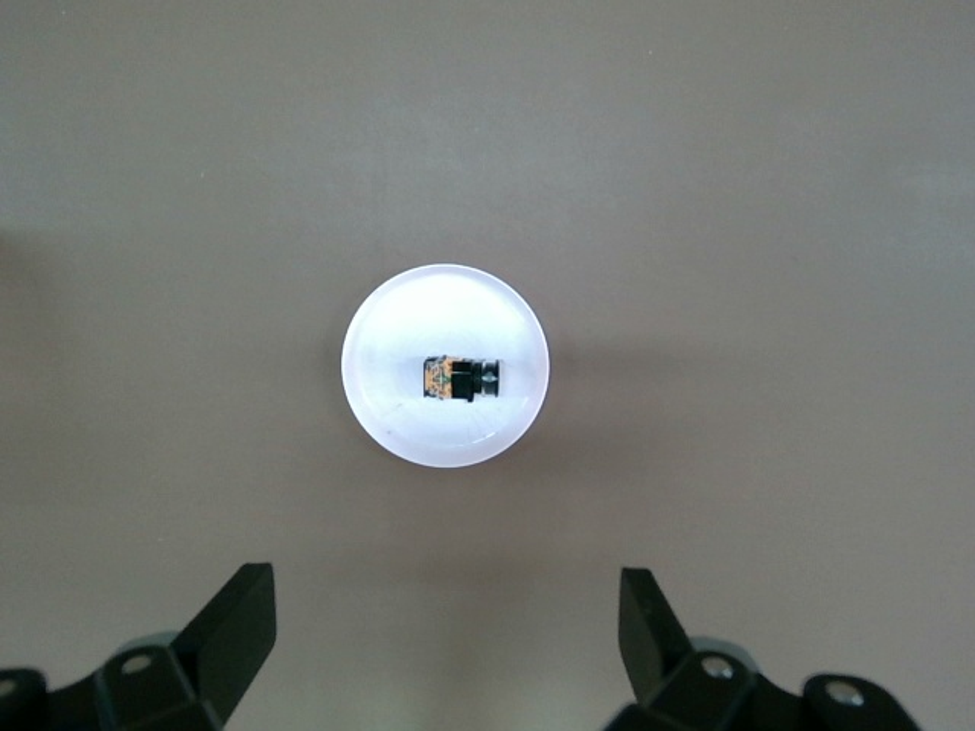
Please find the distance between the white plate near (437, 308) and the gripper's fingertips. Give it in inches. 15.2 inches
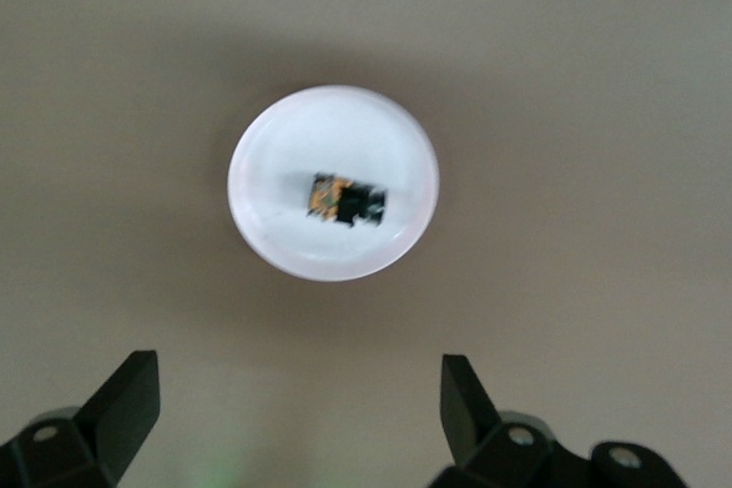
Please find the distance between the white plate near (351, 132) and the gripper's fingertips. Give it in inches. 11.2 inches
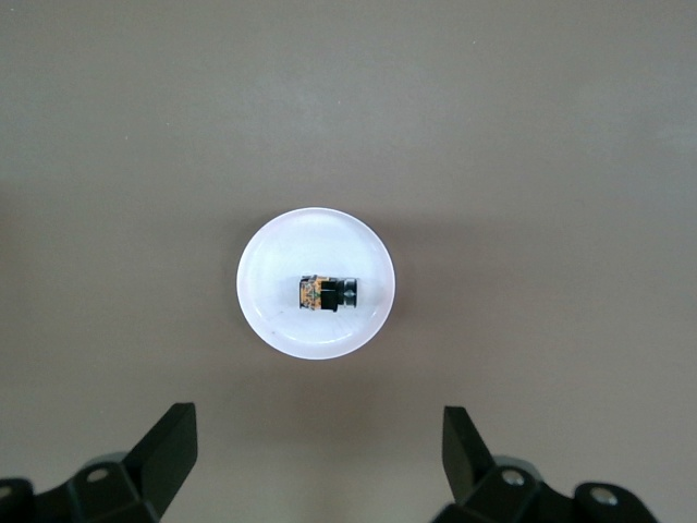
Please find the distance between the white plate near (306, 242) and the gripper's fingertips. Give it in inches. 13.6 inches
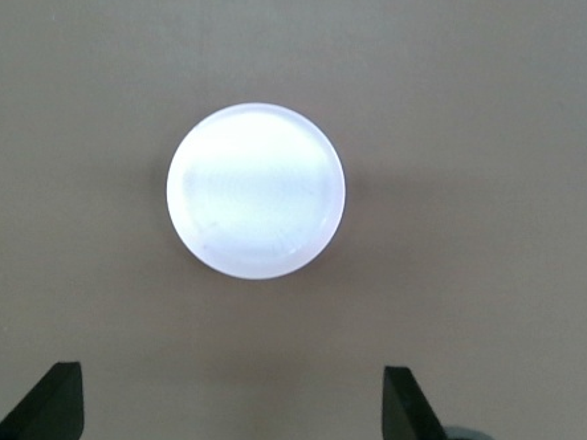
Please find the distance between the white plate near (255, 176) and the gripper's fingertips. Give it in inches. 15.3 inches
